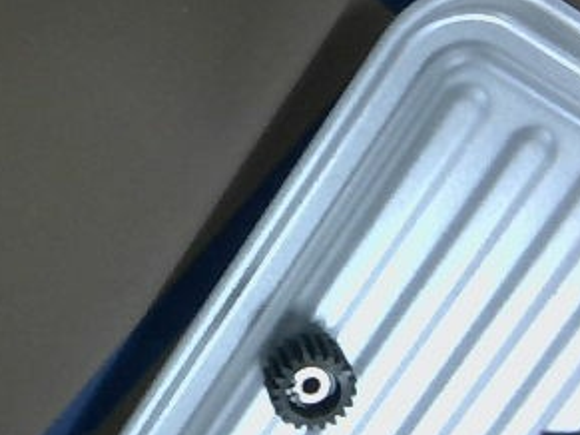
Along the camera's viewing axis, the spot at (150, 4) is 0.218 metres out.
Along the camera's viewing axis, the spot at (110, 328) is 0.238 metres out.
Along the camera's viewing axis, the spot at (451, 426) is 0.252 metres out.
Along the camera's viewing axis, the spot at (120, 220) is 0.231 metres out.
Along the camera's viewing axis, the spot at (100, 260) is 0.233 metres out.
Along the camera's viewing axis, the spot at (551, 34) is 0.225 metres out.
